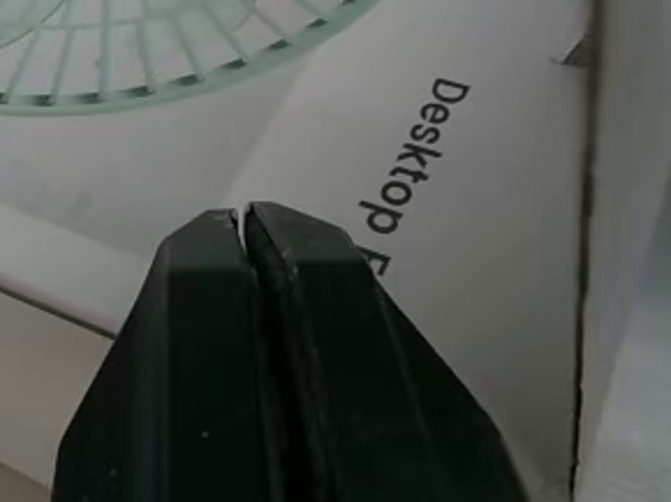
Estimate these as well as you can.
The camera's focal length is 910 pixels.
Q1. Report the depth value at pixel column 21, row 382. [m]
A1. It's 0.126 meters away.

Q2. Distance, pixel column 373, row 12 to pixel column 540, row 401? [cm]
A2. The distance is about 5.8 centimeters.

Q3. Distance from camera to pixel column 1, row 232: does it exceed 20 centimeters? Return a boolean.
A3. false

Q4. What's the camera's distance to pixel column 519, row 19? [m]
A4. Its depth is about 0.124 meters.

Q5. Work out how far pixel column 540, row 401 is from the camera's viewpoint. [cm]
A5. I'd say 9.4 centimeters.

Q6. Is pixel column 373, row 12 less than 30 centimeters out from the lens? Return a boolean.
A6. true

